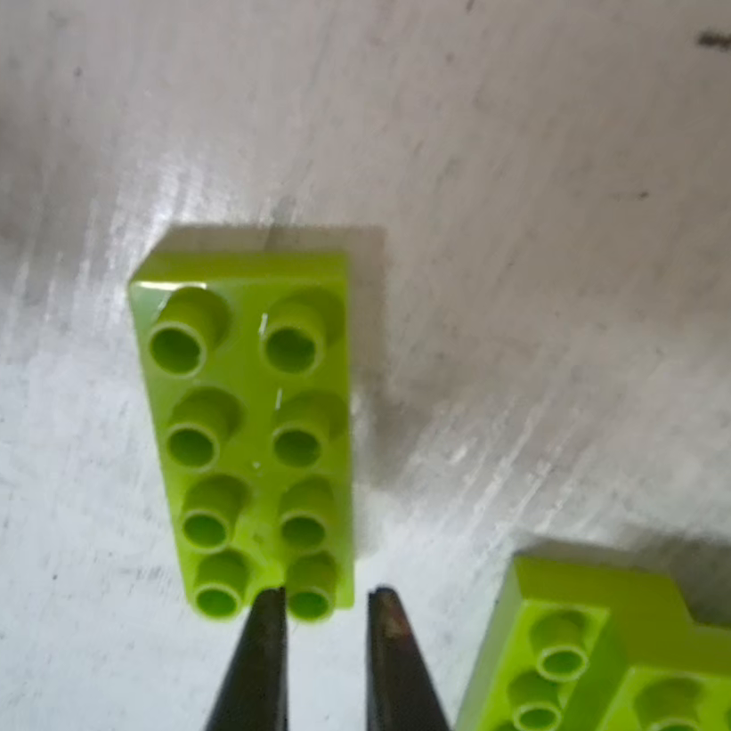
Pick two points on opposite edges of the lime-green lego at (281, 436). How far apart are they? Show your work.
True size ≈ 3.1 cm
Endpoints: (157, 438), (349, 435)
Apparent size = √((349 - 157)² + (438 - 435)²) = 192 px
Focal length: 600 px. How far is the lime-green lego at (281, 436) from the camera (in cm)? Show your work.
Depth = focal length × true size / apparent size = 600 × 3.1 / 192 = 9.7 cm
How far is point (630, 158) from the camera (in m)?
0.088
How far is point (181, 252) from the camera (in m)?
0.095
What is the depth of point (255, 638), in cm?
8.4
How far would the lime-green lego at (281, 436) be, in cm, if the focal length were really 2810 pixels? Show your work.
Depth = focal length × true size / apparent size = 2810 × 3.1 / 192 = 45.4 cm
